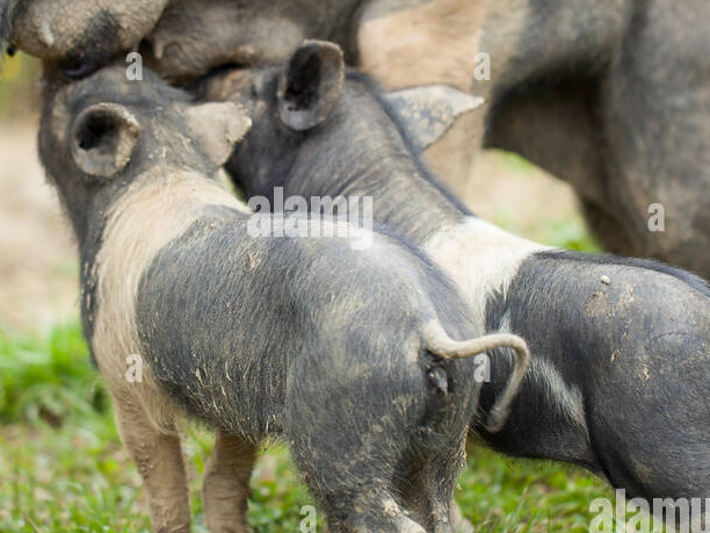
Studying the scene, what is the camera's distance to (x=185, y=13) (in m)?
4.58

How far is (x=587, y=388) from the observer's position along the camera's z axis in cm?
364

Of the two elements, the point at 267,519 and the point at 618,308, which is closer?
the point at 618,308

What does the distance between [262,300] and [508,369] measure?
66 centimetres

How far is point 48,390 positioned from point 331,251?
2577 millimetres

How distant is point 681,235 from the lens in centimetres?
500

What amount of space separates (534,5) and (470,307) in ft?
4.43

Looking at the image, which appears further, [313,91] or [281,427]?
[313,91]

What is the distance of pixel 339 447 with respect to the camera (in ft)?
11.1

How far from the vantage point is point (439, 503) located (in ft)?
11.8

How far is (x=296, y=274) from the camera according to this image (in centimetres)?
353

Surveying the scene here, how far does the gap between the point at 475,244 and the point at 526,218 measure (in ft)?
12.4

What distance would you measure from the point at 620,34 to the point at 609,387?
1650 mm

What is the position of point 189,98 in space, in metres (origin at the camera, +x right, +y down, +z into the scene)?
(-0.49, -0.50, 4.46)

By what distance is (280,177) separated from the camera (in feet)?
14.3

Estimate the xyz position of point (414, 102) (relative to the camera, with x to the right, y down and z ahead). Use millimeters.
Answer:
(176, -482, 4427)

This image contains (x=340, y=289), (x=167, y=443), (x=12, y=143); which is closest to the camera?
(x=340, y=289)

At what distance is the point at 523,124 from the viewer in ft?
17.1

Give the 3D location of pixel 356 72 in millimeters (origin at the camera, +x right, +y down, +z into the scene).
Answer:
(5, -574, 4446)

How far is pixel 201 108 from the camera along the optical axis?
14.2 feet

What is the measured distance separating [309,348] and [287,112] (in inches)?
42.8

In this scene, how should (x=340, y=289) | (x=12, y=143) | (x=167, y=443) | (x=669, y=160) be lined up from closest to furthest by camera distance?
(x=340, y=289), (x=167, y=443), (x=669, y=160), (x=12, y=143)

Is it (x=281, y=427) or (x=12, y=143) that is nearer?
(x=281, y=427)
